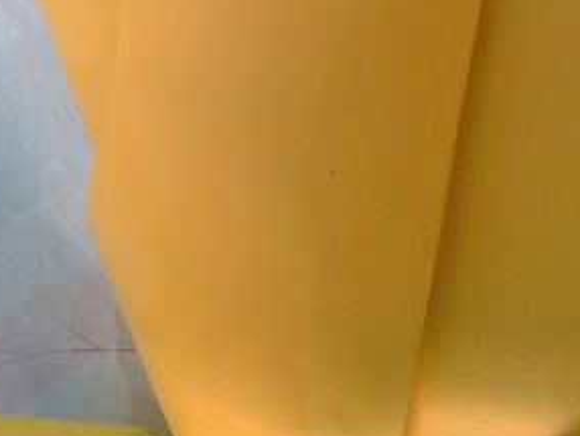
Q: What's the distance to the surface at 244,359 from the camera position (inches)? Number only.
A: 4.2
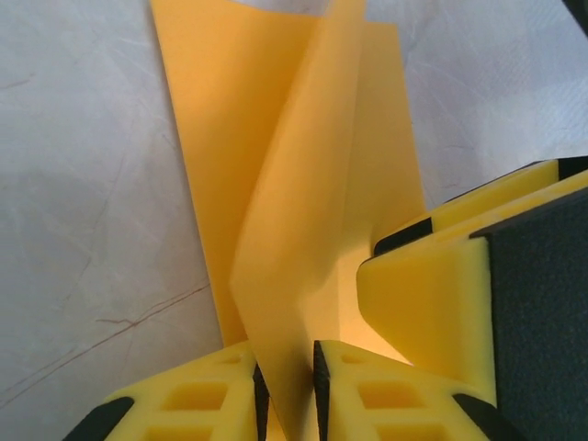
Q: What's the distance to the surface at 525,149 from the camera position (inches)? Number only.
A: 7.7
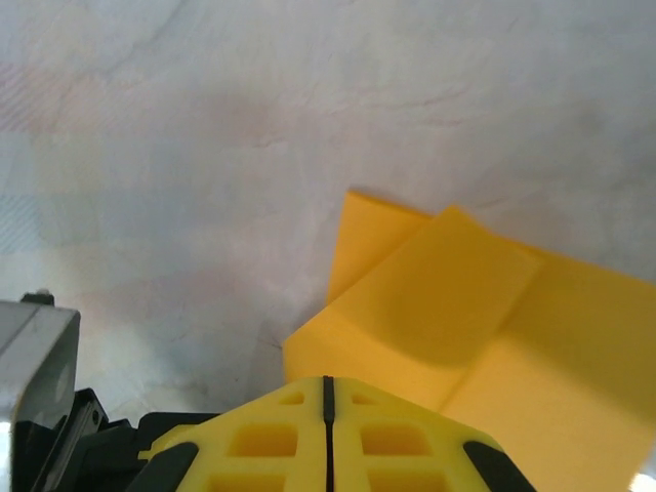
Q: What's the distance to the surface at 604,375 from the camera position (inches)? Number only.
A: 3.6
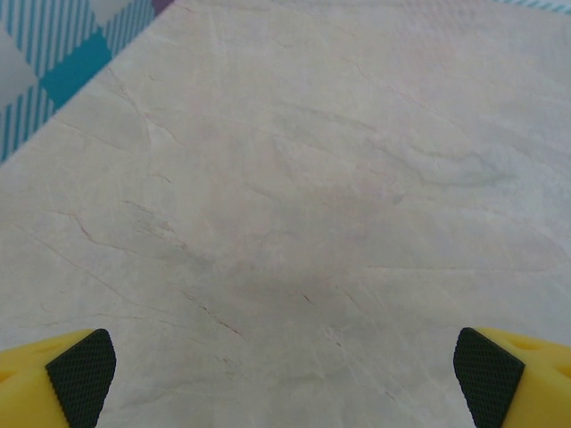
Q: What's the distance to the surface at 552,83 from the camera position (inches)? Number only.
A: 11.2
